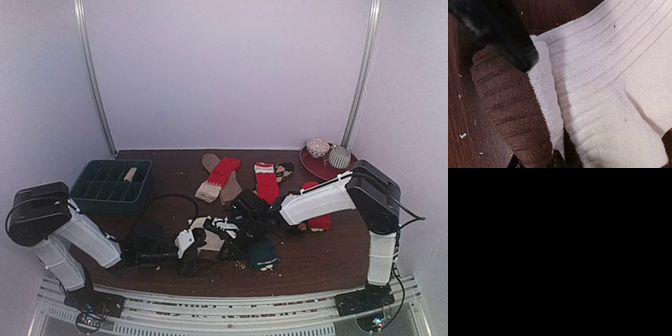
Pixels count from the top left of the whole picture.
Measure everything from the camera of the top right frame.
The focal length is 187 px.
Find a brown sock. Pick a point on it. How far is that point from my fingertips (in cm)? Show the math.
Where the fingertips would meet: pixel (537, 158), depth ≈ 9.2 cm
Brown sock: pixel (512, 109), depth ≈ 7.5 cm
Ahead = object depth - fingertip depth = 7.5 - 9.2 = -1.7 cm
Right of the fingertips ≈ -1.0 cm
Down from the fingertips ≈ -3.4 cm
Distance = sqrt(ahead^2 + right^2 + down^2) = sqrt((-1.7)^2 + (-1.0)^2 + (-3.4)^2) = 3.9 cm
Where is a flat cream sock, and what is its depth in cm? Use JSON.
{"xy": [619, 76], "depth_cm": 9.0}
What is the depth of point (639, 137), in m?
0.076
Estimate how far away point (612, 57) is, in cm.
9.4
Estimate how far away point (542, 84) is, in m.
0.082
